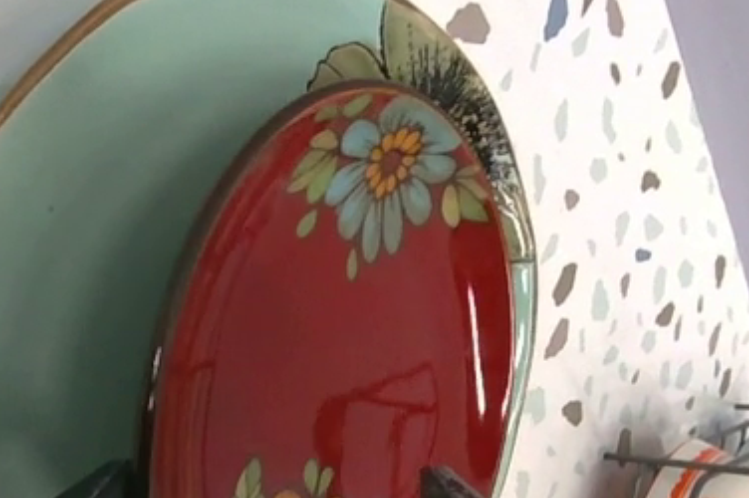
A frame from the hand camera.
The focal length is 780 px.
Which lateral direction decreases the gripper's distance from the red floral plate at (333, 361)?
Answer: Right.
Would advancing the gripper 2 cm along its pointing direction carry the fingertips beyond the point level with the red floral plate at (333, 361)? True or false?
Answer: False.
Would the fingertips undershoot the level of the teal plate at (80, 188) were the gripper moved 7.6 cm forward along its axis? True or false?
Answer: False.
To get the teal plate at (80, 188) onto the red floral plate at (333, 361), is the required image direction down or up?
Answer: Down.
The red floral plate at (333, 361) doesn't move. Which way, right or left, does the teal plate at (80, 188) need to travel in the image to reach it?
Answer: Right.
